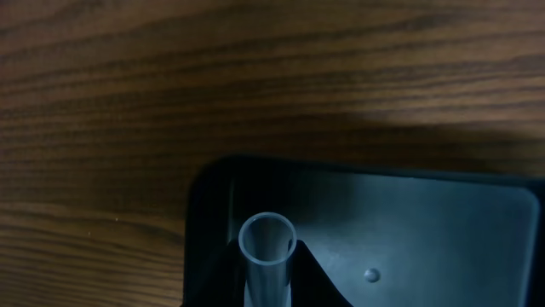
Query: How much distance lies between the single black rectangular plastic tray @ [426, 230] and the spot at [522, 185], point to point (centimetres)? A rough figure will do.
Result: Around 5 cm.
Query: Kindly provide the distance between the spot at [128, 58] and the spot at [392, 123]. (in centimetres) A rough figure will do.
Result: Around 15 cm.
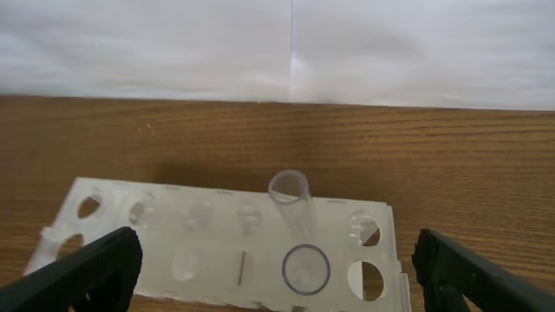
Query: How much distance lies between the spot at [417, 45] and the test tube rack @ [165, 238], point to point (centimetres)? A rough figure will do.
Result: Around 25 cm.
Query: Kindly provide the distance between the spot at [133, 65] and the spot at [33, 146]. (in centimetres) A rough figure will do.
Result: Around 14 cm.
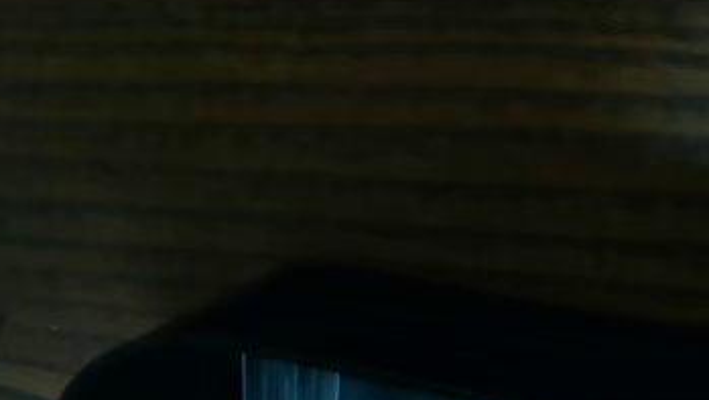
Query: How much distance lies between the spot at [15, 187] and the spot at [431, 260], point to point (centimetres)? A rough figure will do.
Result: Around 8 cm.
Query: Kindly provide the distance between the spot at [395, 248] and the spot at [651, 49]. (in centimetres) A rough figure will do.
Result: Around 5 cm.
